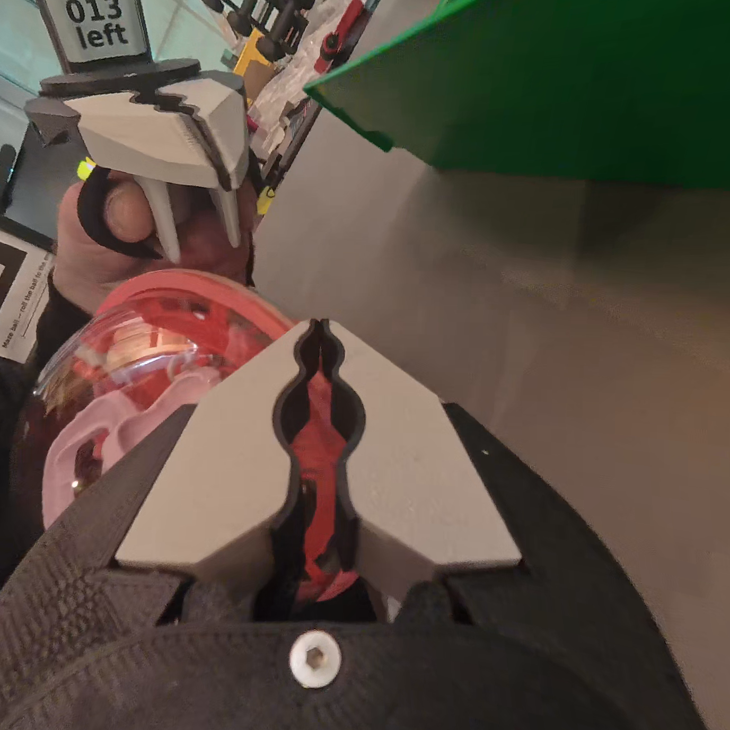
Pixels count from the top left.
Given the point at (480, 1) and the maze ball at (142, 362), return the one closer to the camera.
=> the point at (480, 1)
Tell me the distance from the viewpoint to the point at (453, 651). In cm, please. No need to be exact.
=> 5 cm
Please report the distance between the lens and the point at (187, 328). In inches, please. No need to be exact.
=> 6 in
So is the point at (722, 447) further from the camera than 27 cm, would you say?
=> nope
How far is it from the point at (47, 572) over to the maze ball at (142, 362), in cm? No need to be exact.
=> 10 cm
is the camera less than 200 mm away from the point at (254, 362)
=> yep
